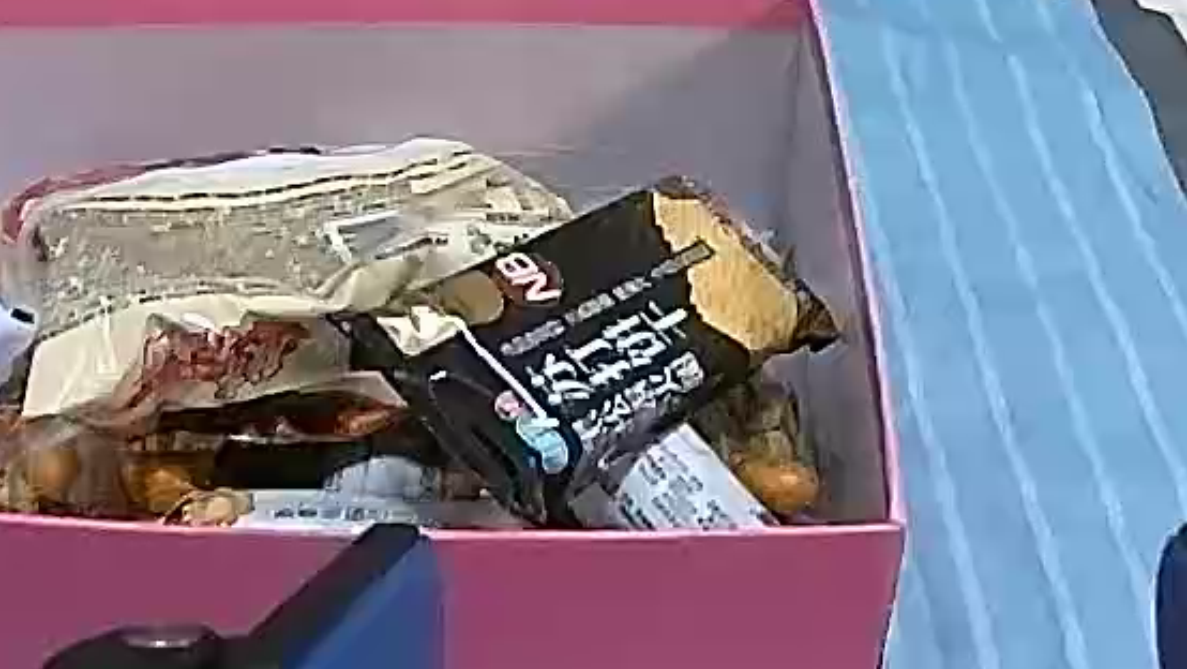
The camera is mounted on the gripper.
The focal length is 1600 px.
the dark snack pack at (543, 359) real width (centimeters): 5.4
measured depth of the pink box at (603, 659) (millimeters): 333
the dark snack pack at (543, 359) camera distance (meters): 0.343
